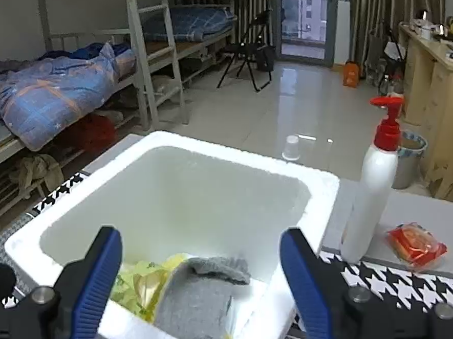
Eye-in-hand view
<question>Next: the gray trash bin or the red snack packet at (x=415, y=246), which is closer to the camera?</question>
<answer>red snack packet</answer>
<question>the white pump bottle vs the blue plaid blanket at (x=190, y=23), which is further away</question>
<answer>blue plaid blanket</answer>
